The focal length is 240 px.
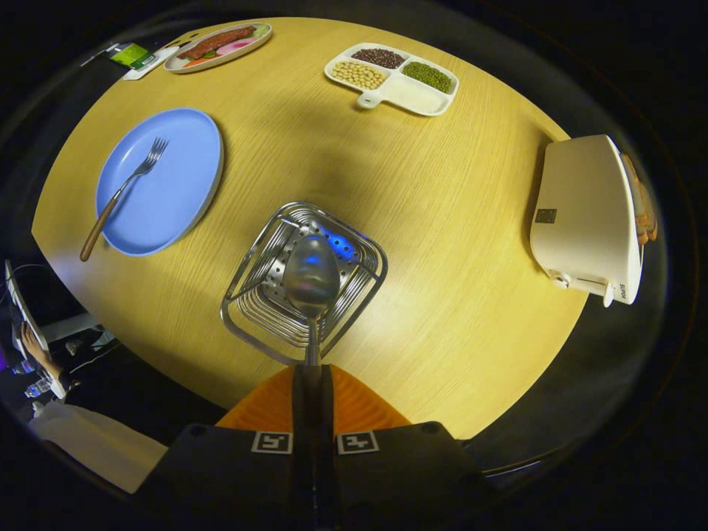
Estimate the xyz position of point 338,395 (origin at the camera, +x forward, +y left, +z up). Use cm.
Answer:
(10.0, 0.5, -7.1)

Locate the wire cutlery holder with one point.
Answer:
(251,295)

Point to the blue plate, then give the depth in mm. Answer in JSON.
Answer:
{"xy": [184, 155], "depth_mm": 199}

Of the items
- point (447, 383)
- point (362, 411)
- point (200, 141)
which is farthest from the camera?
point (447, 383)

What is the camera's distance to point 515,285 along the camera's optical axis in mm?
249

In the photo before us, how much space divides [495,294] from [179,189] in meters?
0.380

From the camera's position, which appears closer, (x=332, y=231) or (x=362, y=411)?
(x=362, y=411)

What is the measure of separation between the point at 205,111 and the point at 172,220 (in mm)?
172

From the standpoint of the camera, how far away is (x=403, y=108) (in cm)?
22.6

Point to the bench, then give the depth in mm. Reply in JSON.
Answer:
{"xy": [442, 222], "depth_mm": 235}

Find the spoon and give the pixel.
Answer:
[310, 276]

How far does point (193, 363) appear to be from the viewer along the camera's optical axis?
8.64 inches

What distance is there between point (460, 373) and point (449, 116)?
1.186 ft

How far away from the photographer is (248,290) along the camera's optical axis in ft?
0.709

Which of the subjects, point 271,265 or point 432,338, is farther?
point 432,338

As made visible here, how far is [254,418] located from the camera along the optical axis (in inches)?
2.90

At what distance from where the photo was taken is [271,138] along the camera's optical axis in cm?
21.3

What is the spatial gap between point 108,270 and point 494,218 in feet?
1.642

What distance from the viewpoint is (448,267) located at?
0.777 feet

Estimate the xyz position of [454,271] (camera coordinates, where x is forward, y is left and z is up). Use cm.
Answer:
(23.8, -10.6, -0.6)

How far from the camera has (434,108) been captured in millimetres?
221
